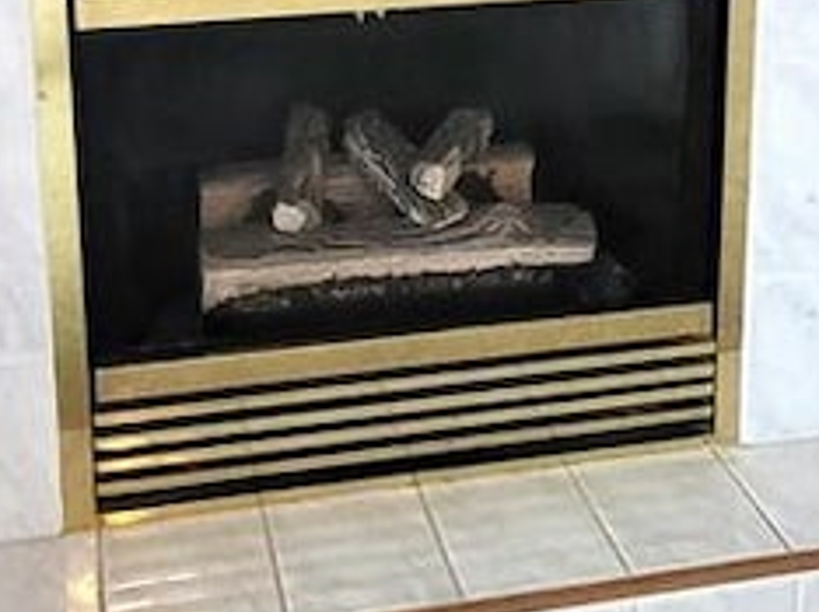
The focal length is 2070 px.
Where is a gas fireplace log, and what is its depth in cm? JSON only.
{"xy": [390, 257], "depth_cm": 260.1}
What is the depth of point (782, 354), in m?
2.615
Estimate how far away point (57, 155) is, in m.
2.335
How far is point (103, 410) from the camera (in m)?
2.432
